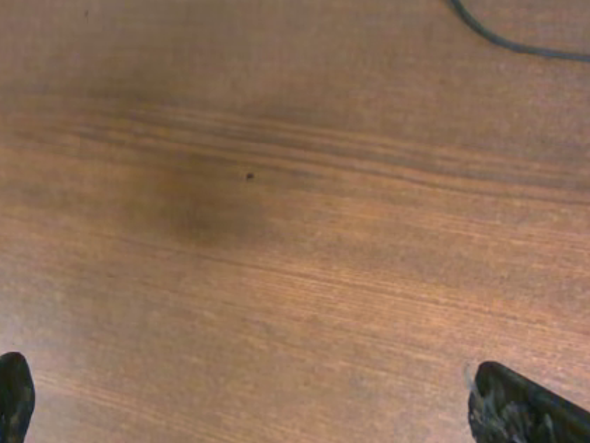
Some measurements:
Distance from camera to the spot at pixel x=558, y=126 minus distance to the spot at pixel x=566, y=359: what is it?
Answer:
1.6 inches
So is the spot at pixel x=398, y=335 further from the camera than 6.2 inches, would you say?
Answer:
yes
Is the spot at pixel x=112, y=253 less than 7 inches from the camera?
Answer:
no
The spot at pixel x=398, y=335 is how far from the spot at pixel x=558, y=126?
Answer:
6.5 inches
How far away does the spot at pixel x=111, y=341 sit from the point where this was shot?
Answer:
11.2 inches
